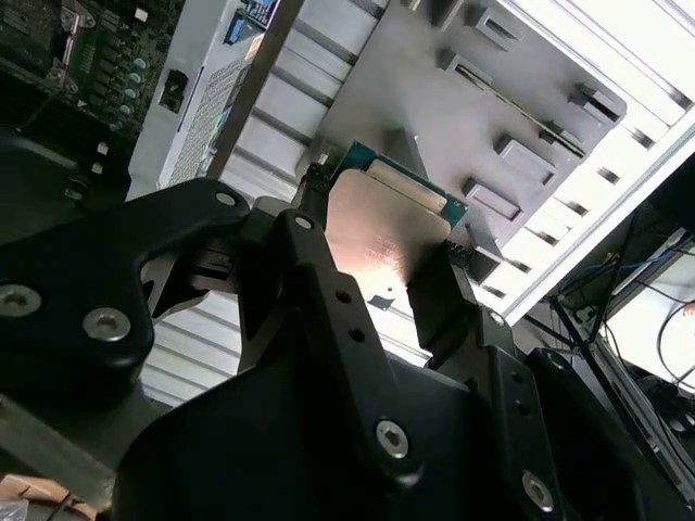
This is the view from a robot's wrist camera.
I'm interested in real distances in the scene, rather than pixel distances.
The point at [397, 350] and the point at [453, 97] sit about 12 inches from each other.
The straight-line distance between the cpu located at [386, 232] and the point at [80, 183] is 13 inches.
The camera sees the point at [186, 321] at a depth of 20 inches.
Between the point at [397, 350] and the cpu located at [386, 232], the nearer to the camera turns out to be the cpu located at [386, 232].
